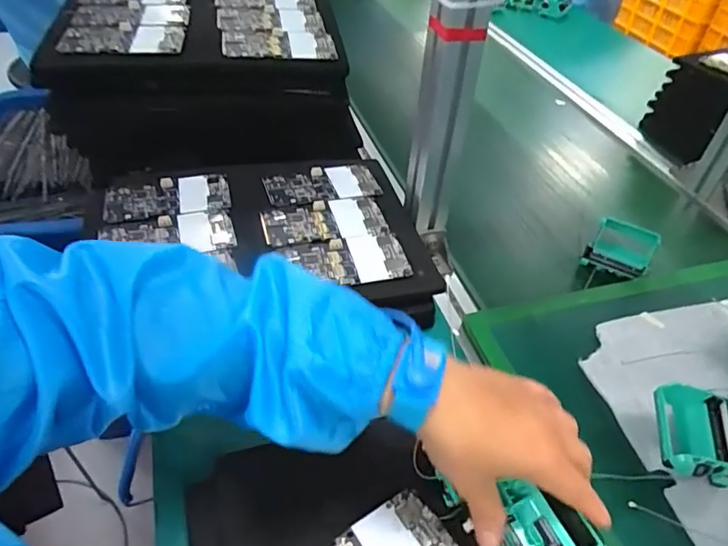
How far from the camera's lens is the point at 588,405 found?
0.486m

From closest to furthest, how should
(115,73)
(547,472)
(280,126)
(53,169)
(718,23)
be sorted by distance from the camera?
(547,472) → (115,73) → (280,126) → (53,169) → (718,23)

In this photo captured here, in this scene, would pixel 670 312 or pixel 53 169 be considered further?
pixel 53 169

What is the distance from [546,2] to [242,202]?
1018mm

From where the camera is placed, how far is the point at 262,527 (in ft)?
1.202

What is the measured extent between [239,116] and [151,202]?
149 millimetres

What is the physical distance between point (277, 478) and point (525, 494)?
0.175 meters

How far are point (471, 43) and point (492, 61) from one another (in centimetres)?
52.8

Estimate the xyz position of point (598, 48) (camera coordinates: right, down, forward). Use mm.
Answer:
(572, -549, 1302)

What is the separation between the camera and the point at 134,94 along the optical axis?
1.891 feet

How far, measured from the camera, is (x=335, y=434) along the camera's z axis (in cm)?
32.3

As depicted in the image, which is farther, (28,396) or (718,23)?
(718,23)

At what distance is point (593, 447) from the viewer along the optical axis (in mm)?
452

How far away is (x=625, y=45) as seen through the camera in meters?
1.278

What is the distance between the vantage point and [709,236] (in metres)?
0.765

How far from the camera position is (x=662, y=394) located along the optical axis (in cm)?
45.3

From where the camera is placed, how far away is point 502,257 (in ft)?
2.215

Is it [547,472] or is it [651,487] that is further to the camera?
[651,487]

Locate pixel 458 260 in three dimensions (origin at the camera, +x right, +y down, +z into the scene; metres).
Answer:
(0.113, -0.015, 0.632)

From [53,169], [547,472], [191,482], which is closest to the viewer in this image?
[547,472]

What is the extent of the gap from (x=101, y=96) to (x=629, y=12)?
188.8cm

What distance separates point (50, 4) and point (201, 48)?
2.288 ft

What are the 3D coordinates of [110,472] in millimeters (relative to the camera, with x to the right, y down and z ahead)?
(-549, 432, 1154)
